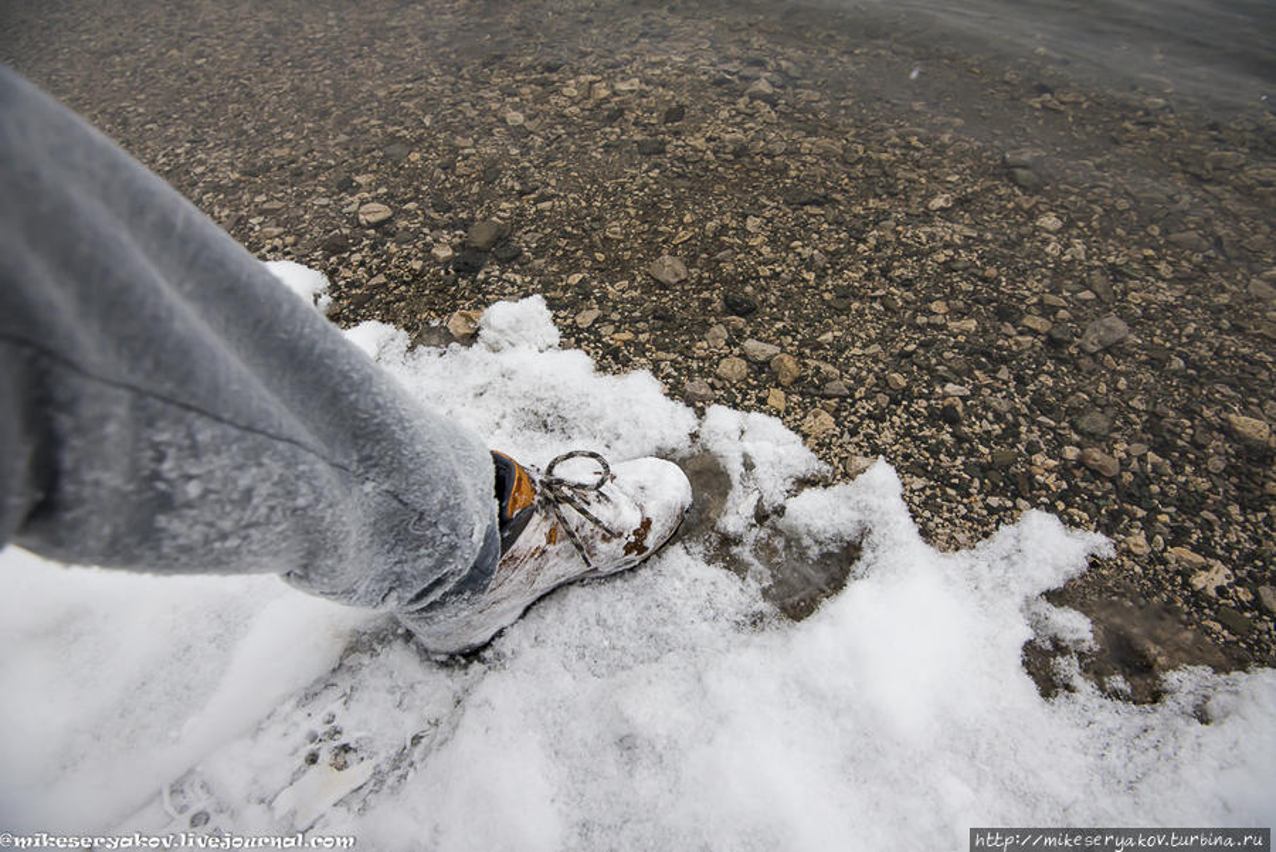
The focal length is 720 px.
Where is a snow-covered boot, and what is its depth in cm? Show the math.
Location: (570, 530)
Edge pixels: (426, 638), (675, 465)
Size in pixels = √((675 - 426)² + (638 - 465)²) = 303 px
Real size ≈ 27.0 cm
Distance from the camera = focal length · real size / size in pixels = 720 · 27.0 / 303 = 64.2 cm
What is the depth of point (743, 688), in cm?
62.3
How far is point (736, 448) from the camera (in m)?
0.78
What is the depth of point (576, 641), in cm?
65.6
